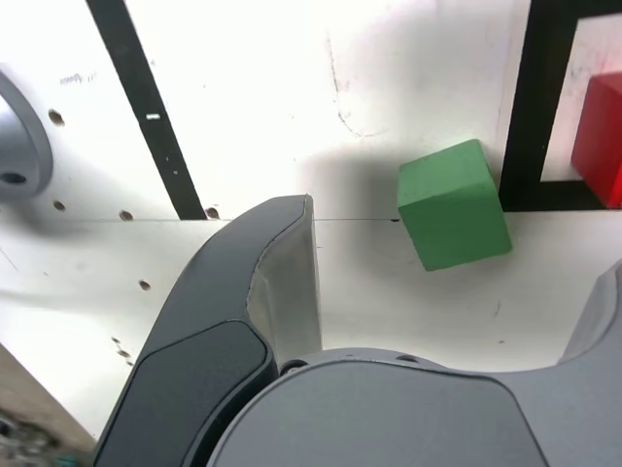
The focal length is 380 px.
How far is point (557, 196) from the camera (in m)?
0.189
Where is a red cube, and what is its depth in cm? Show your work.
Location: (597, 153)
Endpoints: (596, 76), (596, 196)
Apparent size = 196 − 76 = 120 px
Actual size ≈ 4.8 cm
Distance from the camera = focal length × actual size / apparent size = 380 × 4.8 / 120 = 15.2 cm
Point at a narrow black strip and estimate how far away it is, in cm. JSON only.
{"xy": [160, 136], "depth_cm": 21.2}
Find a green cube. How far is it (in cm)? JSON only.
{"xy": [448, 199], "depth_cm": 15.6}
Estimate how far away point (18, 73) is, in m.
0.205
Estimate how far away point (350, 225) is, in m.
0.224
